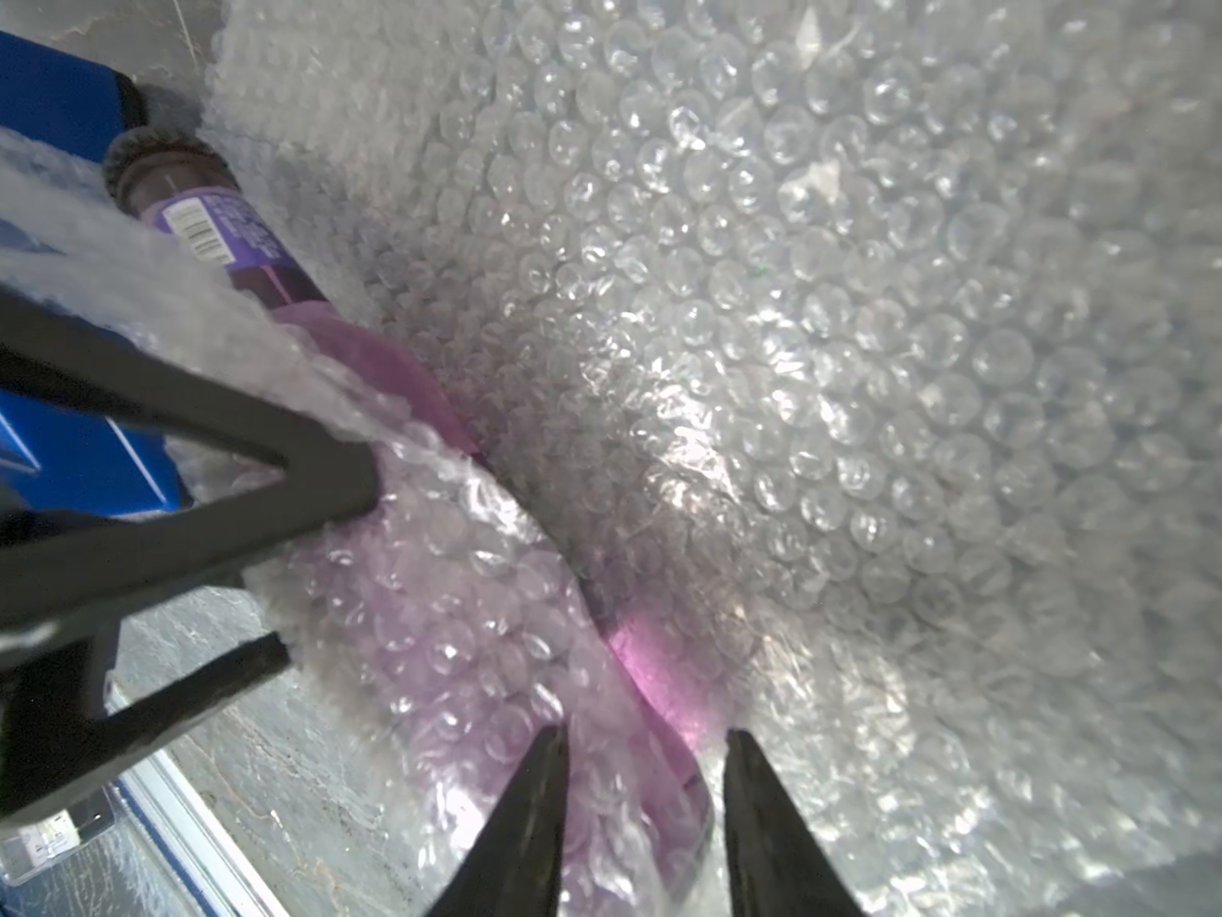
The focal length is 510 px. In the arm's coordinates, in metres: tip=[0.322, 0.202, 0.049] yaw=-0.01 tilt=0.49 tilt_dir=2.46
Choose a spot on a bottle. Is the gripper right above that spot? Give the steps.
Bottle: at (170, 183)
Where the gripper would land: (715, 646)
Offset right in the image: about -0.134 m
Offset up in the image: about 0.107 m
Image right, in the arm's axes = (cos(yaw), sin(yaw)) = (cos(-0.01), sin(-0.01)) = (1.000, -0.010)
Image up, in the arm's axes = (-sin(yaw), cos(yaw)) = (0.010, 1.000)
Move = offset right * image right + offset up * image up = -0.134 * (1.000, -0.010) + 0.107 * (0.010, 1.000) = (-0.133, 0.108) m
Goal = tip + move = (0.322, 0.202) + (-0.133, 0.108) = (0.189, 0.310) m
Distance to move = sqrt((-0.133)^2 + 0.108^2) = 0.171 m
Lined up (within 0.02 m)? 0.171 >= 0.02, so no
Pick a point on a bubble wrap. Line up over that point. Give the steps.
Bubble wrap: at (903, 316)
Where the gripper would land: (715, 646)
Offset right in the image: about 0.037 m
Offset up in the image: about 0.074 m
Image right, in the arm's axes = (cos(yaw), sin(yaw)) = (cos(-0.01), sin(-0.01)) = (1.000, -0.010)
Image up, in the arm's axes = (-sin(yaw), cos(yaw)) = (0.010, 1.000)
Move = offset right * image right + offset up * image up = 0.037 * (1.000, -0.010) + 0.074 * (0.010, 1.000) = (0.038, 0.074) m
Goal = tip + move = (0.322, 0.202) + (0.038, 0.074) = (0.360, 0.276) m
Distance to move = sqrt(0.038^2 + 0.074^2) = 0.083 m
Lined up before moving (within 0.02 m)? 0.083 >= 0.02, so no
